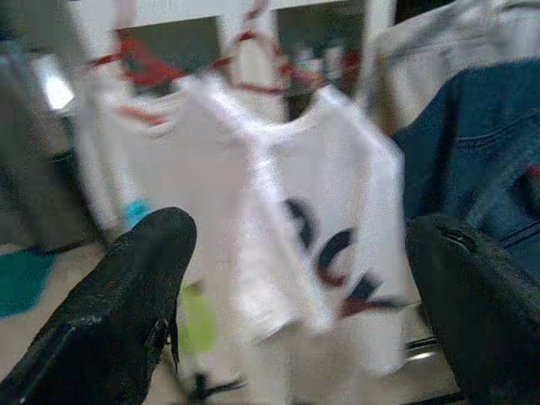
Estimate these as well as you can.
- Distance (the point at <330, 56>, the white printed shirt at <312, 227>): 26.8 in
- Distance (the point at <320, 260>, the point at <85, 97>): 14.0 in
- Distance (the point at <356, 305>, the point at <228, 48>): 27.2 in
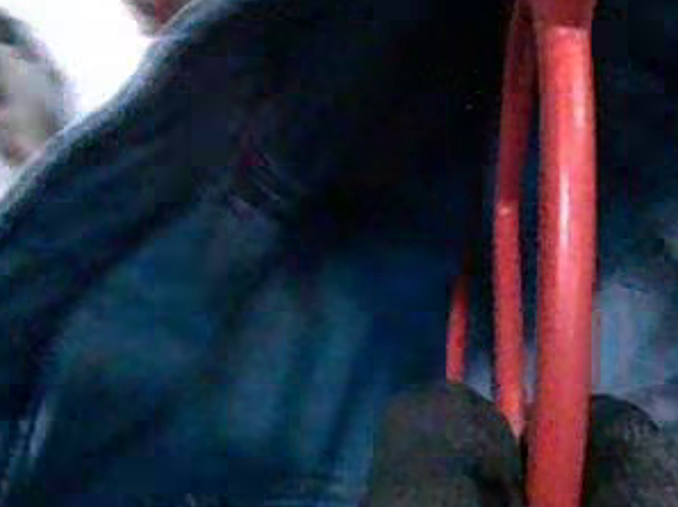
- Distance (the point at <667, 312>, the point at <87, 333>): 4.3 in
- Distance (the point at <346, 280>, the point at <48, 364>): 2.4 in
- Distance (the point at <333, 321>, the point at <431, 480>): 5.1 in
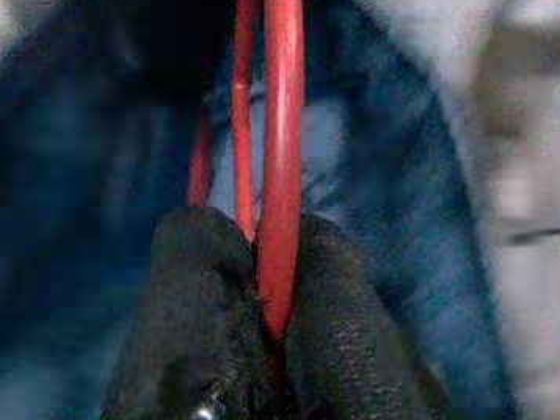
- Distance (the point at <261, 394>, the point at <292, 361>): 0.3 in
- Distance (the point at <311, 315>, the point at <290, 154>): 0.7 in
- Distance (the point at <140, 353>, the point at <232, 234>): 0.8 in
